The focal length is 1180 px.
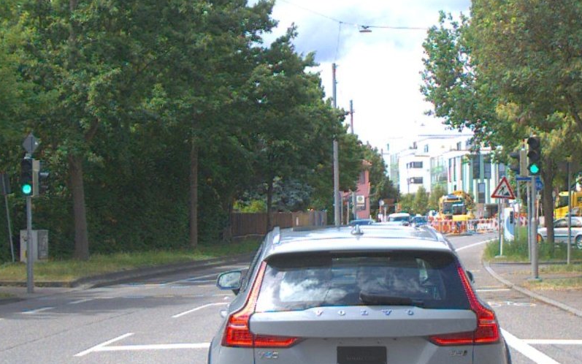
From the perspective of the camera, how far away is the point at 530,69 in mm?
23192

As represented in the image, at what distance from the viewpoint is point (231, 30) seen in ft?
131

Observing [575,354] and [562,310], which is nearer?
[575,354]

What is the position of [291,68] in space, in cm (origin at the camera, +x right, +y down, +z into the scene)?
(5, -459, 5041)

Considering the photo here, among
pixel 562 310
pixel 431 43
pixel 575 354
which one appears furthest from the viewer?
pixel 431 43

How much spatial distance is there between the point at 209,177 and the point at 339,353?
51105 millimetres

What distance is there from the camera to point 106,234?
50403mm

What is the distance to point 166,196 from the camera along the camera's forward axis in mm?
55755

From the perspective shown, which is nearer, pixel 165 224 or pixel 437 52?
pixel 437 52

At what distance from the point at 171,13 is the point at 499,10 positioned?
13264 mm

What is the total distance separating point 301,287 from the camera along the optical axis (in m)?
6.67

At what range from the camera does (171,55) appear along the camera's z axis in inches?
1542

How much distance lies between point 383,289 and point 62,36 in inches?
1381

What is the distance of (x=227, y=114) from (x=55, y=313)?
25418 mm

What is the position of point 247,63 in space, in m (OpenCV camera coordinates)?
(-1.84, -4.72, 49.76)

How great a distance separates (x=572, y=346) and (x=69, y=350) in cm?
653

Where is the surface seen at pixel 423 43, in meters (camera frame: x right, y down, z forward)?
(4.58, -4.53, 40.65)

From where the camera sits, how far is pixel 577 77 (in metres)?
23.0

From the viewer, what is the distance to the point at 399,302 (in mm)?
8219

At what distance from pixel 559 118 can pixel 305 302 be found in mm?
25290

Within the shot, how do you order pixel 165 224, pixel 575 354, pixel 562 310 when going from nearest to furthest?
pixel 575 354 < pixel 562 310 < pixel 165 224

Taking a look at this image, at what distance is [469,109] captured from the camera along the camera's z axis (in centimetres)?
3935

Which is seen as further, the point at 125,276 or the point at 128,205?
the point at 128,205
